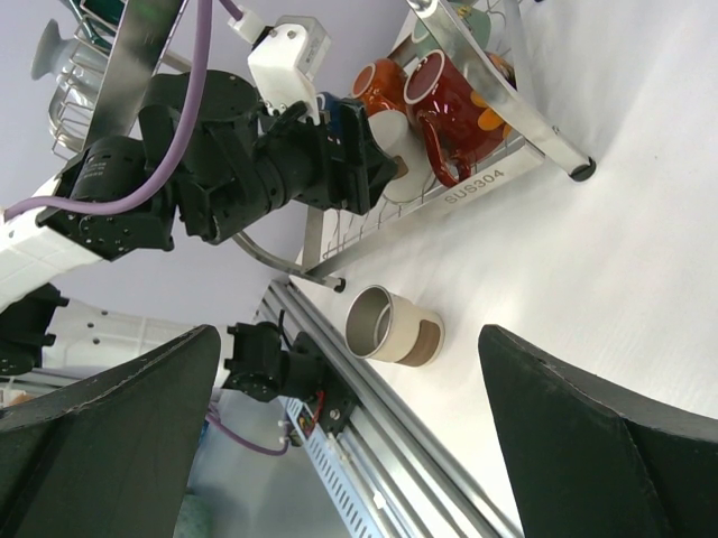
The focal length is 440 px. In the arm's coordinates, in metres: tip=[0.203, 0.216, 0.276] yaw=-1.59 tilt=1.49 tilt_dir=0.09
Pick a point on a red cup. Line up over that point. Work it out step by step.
Red cup: at (462, 129)
Where the gripper would land: (662, 437)
Error right in the picture: about -0.043 m
Error up in the picture: about 0.270 m
Picture right, in the arm's axes = (cos(yaw), sin(yaw)) = (cos(-1.59), sin(-1.59)) = (-0.019, -1.000)
Picture up, in the arm's axes = (-sin(yaw), cos(yaw)) = (1.000, -0.019)
Move = error right * picture right + error up * picture up = -0.043 * (-0.019, -1.000) + 0.270 * (1.000, -0.019) = (0.271, 0.038) m
Target = tip + move = (0.203, 0.216) + (0.271, 0.038) = (0.474, 0.254) m
Length of the move = sqrt(0.271^2 + 0.038^2) = 0.274 m
Lined up before the move (within 0.02 m)? 0.274 >= 0.02, so no
